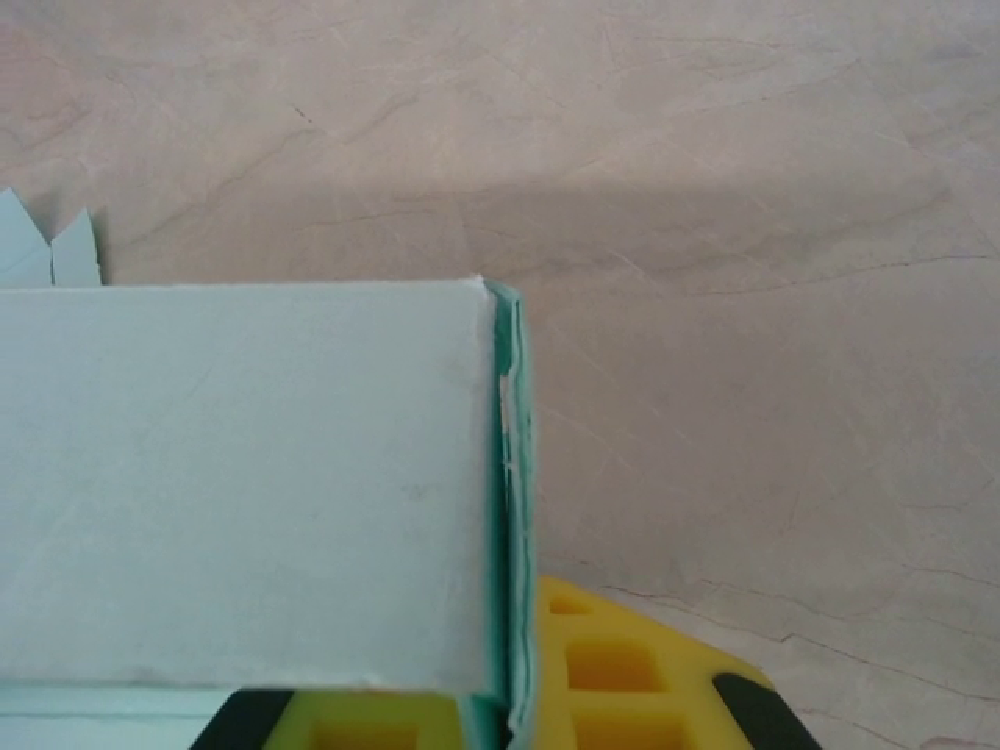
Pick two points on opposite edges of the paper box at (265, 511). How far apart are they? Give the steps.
Real span ~ 4.6 cm
Edges: (264, 286), (267, 686)
Span in pixels = sqrt((267 - 264)**2 + (686 - 286)**2) = 400 px
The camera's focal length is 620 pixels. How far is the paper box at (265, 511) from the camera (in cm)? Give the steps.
Distance from the camera = focal length * real span / span in pixels = 620 * 4.6 / 400 = 7.1 cm
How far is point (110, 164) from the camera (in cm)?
36.7
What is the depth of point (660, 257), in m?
0.212
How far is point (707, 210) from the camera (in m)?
0.211
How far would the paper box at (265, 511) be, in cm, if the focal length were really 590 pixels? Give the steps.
Distance from the camera = focal length * real span / span in pixels = 590 * 4.6 / 400 = 6.8 cm
